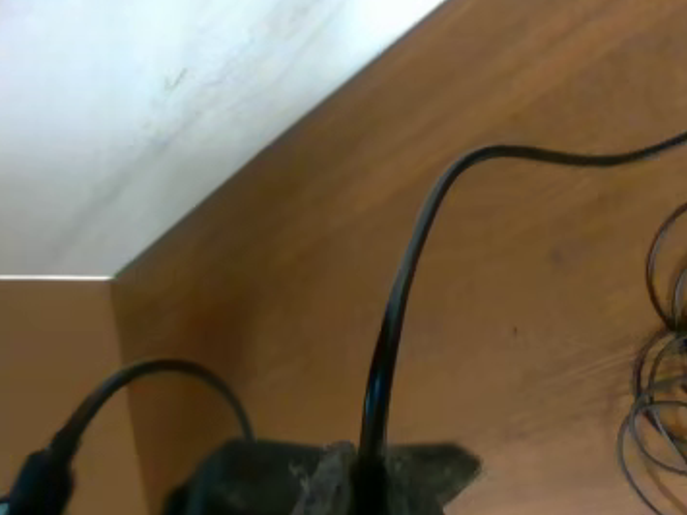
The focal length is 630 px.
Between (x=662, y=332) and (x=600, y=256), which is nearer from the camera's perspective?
(x=662, y=332)

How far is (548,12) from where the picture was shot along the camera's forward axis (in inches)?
21.47

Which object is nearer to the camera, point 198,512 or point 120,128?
point 198,512

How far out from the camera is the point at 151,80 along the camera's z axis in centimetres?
64.0

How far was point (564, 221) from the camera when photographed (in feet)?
1.735

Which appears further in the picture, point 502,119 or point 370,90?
point 370,90

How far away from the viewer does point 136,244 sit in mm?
997

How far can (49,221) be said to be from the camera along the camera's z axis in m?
0.858

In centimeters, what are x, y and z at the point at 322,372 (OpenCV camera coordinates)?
(-2.3, 13.1, 72.4)

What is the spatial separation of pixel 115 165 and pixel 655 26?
60.2 cm

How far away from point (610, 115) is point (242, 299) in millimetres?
513

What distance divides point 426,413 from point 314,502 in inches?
22.37

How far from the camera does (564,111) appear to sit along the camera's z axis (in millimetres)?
533

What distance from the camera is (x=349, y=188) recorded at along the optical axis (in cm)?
70.8

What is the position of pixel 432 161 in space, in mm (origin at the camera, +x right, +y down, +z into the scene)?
(91, -97, 628)

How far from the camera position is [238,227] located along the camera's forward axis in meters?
0.847

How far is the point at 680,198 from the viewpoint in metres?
0.463

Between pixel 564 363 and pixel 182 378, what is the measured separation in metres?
0.587

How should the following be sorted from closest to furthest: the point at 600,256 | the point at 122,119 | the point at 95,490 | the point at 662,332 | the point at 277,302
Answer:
the point at 662,332
the point at 600,256
the point at 122,119
the point at 277,302
the point at 95,490

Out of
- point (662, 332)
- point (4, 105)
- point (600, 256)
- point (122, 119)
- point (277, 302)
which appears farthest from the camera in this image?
point (277, 302)

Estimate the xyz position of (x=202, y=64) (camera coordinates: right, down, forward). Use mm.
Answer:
(-142, -195, 638)

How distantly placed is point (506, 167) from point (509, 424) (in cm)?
23.3

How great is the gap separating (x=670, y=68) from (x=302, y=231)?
1.421 feet
